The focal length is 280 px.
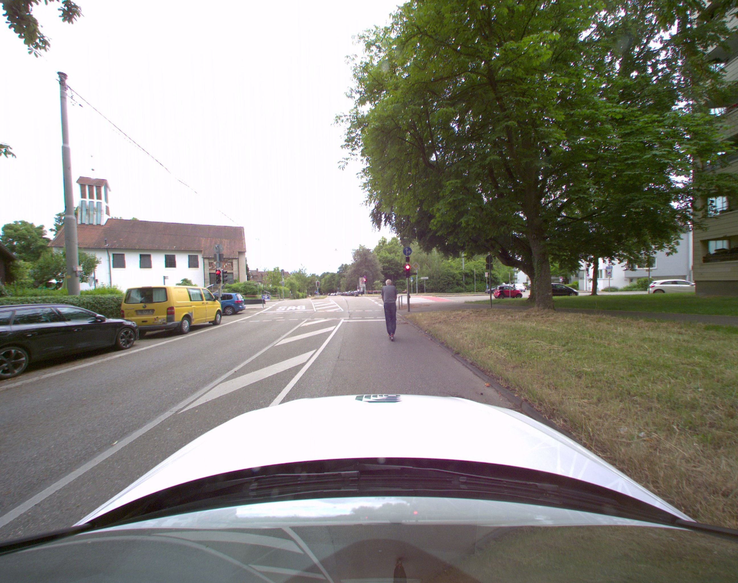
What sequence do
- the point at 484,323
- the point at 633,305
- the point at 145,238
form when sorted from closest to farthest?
the point at 484,323 < the point at 633,305 < the point at 145,238

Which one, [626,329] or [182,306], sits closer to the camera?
[626,329]

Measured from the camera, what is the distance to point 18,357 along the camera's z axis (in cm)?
560

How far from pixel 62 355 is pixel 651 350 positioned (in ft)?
39.8

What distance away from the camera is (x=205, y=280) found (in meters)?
46.3

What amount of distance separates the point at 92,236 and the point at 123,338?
168 ft

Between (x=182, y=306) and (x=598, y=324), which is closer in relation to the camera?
(x=598, y=324)

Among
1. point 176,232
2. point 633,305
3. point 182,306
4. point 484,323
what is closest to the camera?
point 484,323

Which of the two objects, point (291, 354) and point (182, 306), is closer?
point (291, 354)

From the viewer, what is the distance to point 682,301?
13.7m

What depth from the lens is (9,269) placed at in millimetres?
15831

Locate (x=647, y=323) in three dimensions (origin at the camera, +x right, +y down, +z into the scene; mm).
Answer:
(7231, 881, 7294)

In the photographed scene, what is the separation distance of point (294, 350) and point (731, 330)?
32.7 ft

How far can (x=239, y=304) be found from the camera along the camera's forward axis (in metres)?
20.2

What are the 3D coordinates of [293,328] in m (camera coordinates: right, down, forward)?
(-3.40, 1.60, 11.62)

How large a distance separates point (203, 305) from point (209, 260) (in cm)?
4069

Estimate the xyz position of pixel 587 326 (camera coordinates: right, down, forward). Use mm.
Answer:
(5387, 910, 6963)

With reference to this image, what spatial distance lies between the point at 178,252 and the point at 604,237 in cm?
5580

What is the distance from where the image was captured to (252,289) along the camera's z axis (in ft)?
135

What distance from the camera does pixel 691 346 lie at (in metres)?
4.68

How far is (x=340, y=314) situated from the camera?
57.0 ft

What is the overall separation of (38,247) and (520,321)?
89.5 m

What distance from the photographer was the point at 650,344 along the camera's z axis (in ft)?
16.2
